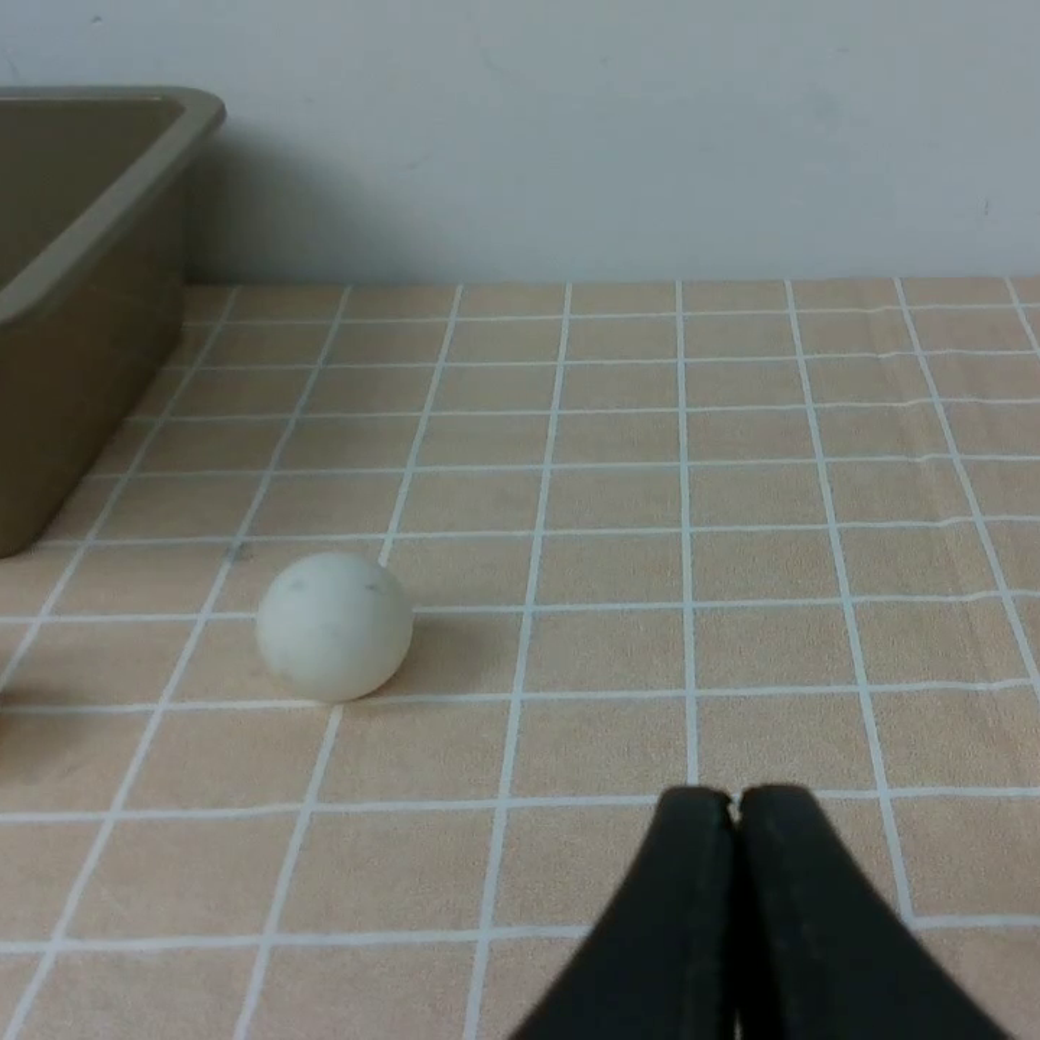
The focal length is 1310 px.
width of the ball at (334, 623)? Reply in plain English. That'd be about 39 mm.
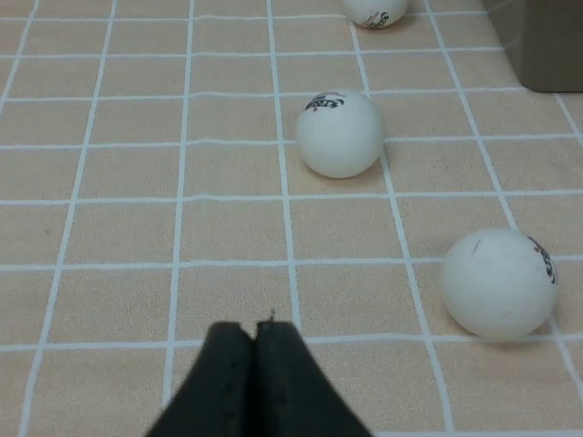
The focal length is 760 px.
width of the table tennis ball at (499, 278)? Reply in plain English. That'd be about 39 mm.
